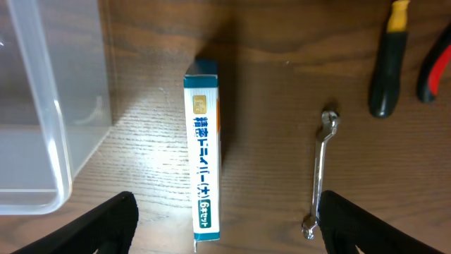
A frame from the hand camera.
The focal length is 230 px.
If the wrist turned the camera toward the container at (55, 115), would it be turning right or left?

left

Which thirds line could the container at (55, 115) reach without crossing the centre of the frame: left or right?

left

